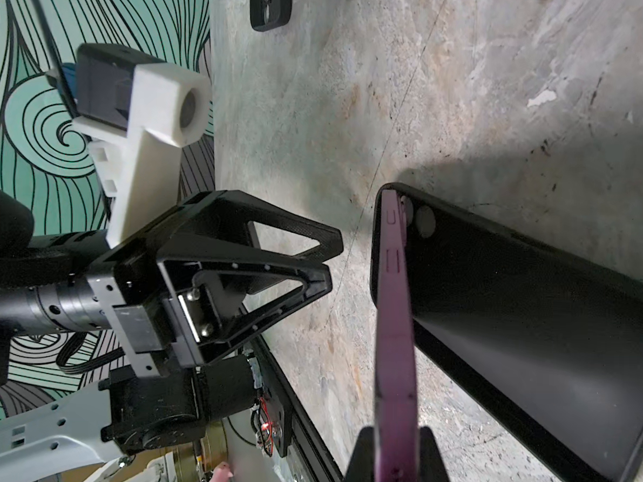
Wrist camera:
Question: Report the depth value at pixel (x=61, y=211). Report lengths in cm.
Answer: 64.2 centimetres

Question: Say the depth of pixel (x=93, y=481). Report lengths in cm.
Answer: 119.3 centimetres

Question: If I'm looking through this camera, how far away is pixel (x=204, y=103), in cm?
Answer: 20.6 centimetres

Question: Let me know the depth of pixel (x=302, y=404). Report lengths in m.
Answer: 0.379 metres

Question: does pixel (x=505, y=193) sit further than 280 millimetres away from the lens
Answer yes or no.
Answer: no

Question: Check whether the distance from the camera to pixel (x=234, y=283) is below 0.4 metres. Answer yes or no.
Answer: yes

